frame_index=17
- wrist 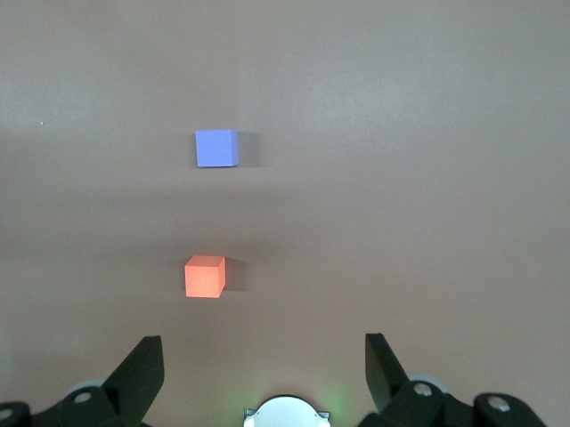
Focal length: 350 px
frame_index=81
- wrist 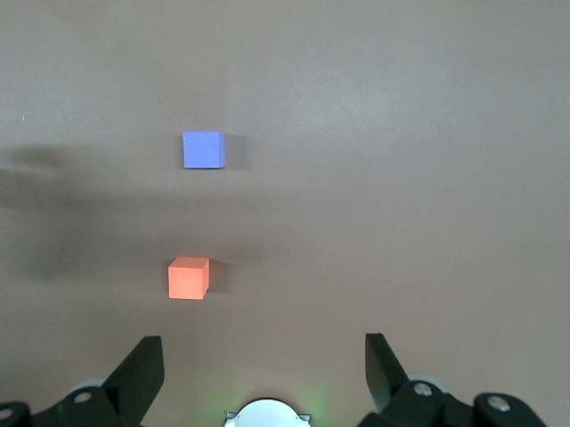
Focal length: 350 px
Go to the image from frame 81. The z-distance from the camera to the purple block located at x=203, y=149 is 22.4 in.
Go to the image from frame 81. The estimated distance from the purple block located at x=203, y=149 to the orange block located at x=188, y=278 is 9.2 in.
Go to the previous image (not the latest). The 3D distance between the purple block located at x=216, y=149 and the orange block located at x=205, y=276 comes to 9.1 in.
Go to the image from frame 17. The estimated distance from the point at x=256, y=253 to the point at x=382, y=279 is 9.9 in.
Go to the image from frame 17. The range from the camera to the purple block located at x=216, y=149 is 22.4 in.
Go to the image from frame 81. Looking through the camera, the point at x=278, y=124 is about 24.4 in away.
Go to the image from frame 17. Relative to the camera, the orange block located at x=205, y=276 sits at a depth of 24.7 in.
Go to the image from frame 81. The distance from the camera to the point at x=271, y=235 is 26.2 in.
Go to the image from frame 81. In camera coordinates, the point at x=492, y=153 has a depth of 24.8 in.
